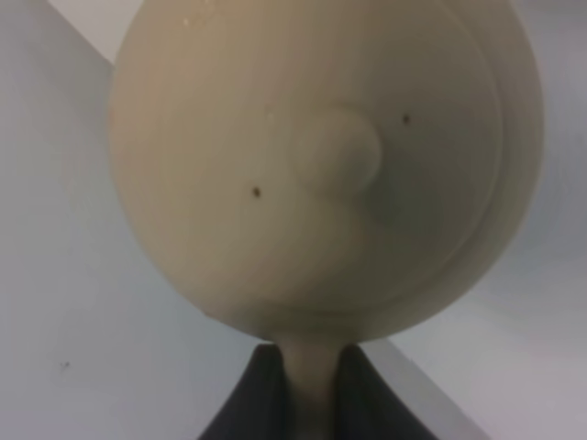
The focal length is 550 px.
**Question:** Give the 3D distance separating pixel (396, 54) and pixel (561, 337). Roughly is fine. Tell me briefly.
**Answer:** approx 6in

**Question:** closest to cam between pixel (31, 280) and pixel (396, 54)? Answer in a sentence.
**Answer:** The nearer one is pixel (396, 54).

**Question:** Find the distance between pixel (9, 291) and the camera. Roughly is fine. Answer in a sentence.
**Answer:** That's 10in.

**Question:** Does the gap between the lens and pixel (164, 125) exceed 2in?
**Answer:** yep

**Question:** I need to know if pixel (475, 90) is closer than 2in to the camera.
**Answer:** nope

**Question:** Which is closer to the camera if you compare pixel (561, 337) and pixel (406, 245)? Tell me briefly.
**Answer:** Pixel (406, 245), I think.

**Question:** Tell me how far it is between pixel (406, 245) and pixel (9, 291). Roughly is fine. Tell me briefly.
**Answer:** Looks like 8in.

